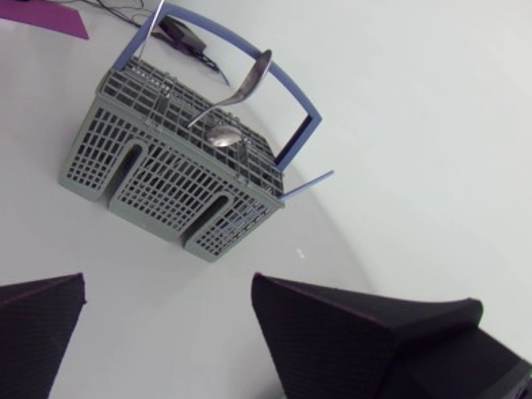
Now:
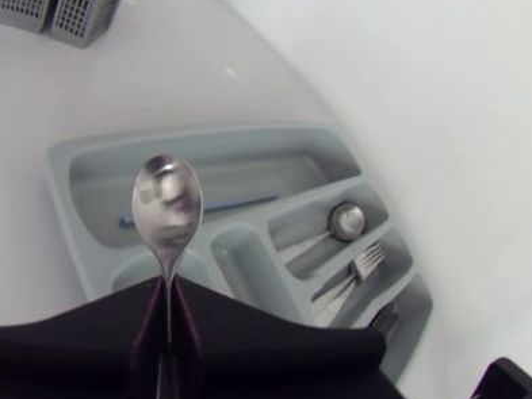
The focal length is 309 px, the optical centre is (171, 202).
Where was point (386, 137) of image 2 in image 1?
[401, 290]
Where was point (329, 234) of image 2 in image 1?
hidden
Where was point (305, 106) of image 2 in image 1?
[345, 269]
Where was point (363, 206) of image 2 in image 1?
hidden
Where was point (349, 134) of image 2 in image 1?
[371, 285]
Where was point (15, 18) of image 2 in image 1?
[149, 222]
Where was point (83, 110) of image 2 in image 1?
[238, 354]
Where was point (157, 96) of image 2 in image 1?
hidden
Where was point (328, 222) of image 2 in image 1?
hidden
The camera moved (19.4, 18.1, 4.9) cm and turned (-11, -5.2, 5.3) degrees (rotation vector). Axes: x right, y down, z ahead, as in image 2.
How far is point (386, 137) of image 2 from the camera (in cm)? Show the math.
Match in image 1: (401, 290)
Lens distortion: too large to triangulate
Depth by eye ≈ 49.3 cm
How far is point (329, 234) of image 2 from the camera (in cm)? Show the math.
Match in image 1: hidden, so can't triangulate
Depth by eye ≈ 31.9 cm
